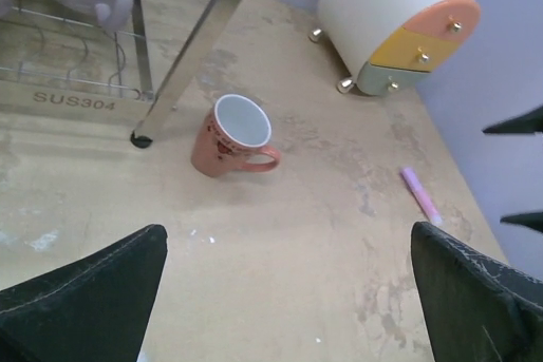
Q: Is the handle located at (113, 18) less or more of a hazard to an arm working on the left side of the view than to one on the right?
A: more
Q: Which side edge, right or left, would the handle leave the frame through if it took the shortest horizontal path out?
A: left
